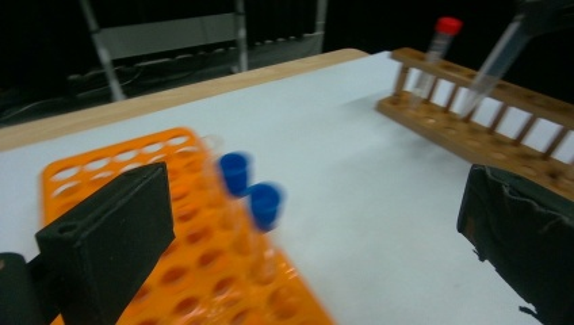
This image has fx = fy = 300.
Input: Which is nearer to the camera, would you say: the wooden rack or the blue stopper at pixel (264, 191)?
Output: The blue stopper
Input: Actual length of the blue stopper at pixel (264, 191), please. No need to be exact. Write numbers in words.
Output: Two centimetres
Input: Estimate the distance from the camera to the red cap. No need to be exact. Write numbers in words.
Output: Thirty-two centimetres
